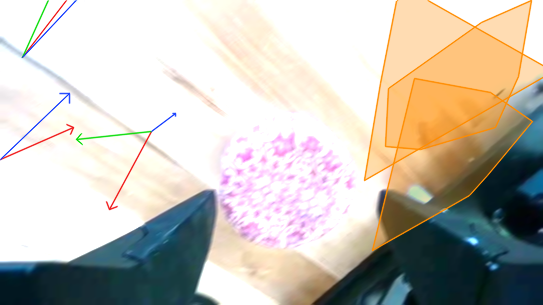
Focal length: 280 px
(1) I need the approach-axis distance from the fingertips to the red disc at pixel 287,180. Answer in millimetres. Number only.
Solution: 18
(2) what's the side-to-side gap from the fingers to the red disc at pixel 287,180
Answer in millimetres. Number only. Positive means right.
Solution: -6
